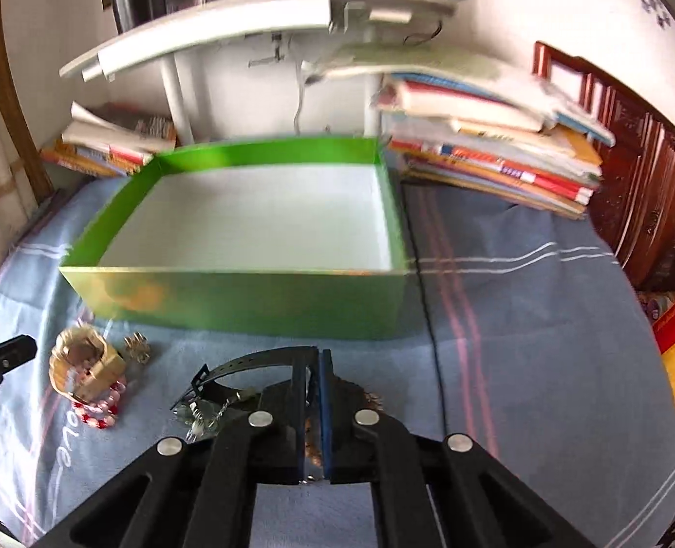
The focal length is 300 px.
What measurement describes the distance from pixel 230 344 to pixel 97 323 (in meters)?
0.15

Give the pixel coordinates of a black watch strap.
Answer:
(259, 359)

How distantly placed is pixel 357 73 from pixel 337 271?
0.698 ft

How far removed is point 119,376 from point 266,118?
51.8 centimetres

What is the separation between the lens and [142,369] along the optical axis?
194 millimetres

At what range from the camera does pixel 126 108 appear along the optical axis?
0.44 meters

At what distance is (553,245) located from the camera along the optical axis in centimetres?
26.9

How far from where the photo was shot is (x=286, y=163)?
32.5cm

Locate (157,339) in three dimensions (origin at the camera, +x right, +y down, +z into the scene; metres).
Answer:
(-0.150, 0.054, 0.215)

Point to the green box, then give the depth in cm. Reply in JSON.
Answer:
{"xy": [245, 303], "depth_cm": 18.9}

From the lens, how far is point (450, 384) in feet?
0.63

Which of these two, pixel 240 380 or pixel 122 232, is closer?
pixel 240 380

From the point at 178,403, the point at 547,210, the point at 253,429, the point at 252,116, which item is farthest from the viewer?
the point at 252,116

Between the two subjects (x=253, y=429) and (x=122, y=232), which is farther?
(x=122, y=232)

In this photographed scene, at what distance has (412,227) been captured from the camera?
30.9 centimetres

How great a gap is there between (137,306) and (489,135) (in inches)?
15.00

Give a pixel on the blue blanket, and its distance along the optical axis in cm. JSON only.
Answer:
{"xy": [537, 308], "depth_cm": 23.2}

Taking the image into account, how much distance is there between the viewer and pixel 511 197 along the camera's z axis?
1.112 ft

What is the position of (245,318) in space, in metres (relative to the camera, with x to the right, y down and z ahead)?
(-0.064, 0.031, 0.203)

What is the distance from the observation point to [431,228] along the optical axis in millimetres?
307
